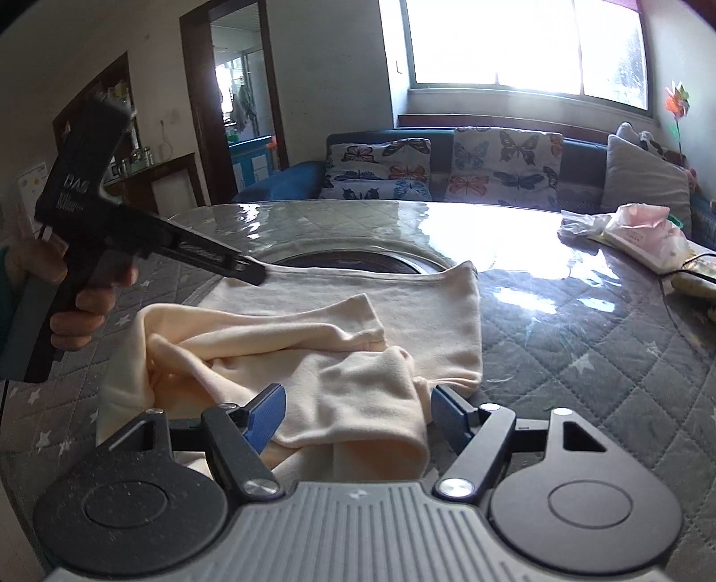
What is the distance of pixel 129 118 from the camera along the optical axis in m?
0.130

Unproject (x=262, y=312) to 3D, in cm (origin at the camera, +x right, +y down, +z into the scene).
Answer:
(-9.4, 0.2, 32.0)

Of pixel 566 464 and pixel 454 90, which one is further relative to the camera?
pixel 454 90

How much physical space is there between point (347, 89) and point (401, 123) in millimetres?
427

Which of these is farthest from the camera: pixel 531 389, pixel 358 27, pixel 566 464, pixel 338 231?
pixel 358 27

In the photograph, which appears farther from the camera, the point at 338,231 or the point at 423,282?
the point at 338,231

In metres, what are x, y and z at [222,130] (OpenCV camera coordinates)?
(-1.172, -1.554, 2.410)

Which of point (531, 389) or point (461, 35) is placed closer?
point (531, 389)

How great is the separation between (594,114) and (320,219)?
2.520 metres

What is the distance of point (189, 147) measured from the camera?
7.697 ft

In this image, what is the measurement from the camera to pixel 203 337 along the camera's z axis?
0.686 ft

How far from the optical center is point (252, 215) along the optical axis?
62.4 cm

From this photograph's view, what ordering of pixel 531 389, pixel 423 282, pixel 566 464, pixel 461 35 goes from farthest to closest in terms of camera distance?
pixel 461 35
pixel 423 282
pixel 531 389
pixel 566 464

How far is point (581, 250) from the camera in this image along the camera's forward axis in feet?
1.209

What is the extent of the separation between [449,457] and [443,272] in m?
0.213

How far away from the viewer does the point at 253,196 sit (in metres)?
1.451

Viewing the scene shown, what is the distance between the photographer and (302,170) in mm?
1711

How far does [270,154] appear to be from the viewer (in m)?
3.493

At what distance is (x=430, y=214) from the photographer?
0.516 m

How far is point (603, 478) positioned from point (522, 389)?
6.63 inches

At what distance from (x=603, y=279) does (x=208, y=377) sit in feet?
1.304

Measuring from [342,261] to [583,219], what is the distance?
382 mm

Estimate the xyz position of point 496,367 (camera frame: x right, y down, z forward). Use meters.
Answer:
(0.101, 0.041, 0.226)
